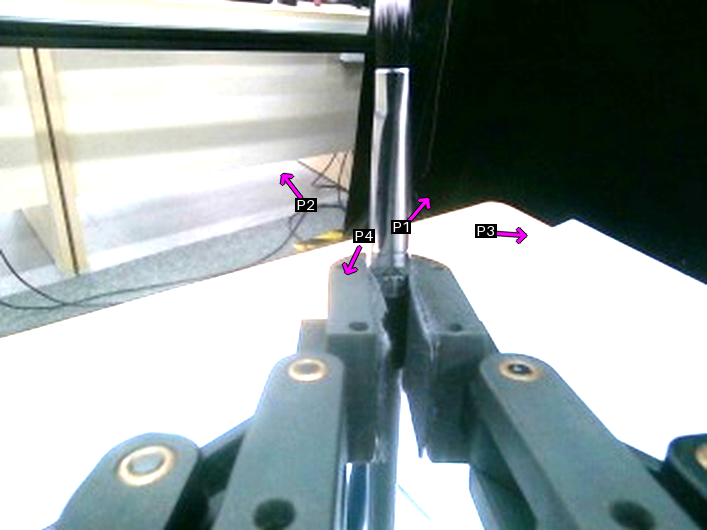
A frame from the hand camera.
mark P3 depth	22.2 inches
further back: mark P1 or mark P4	Mark P1
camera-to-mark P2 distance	82.4 inches
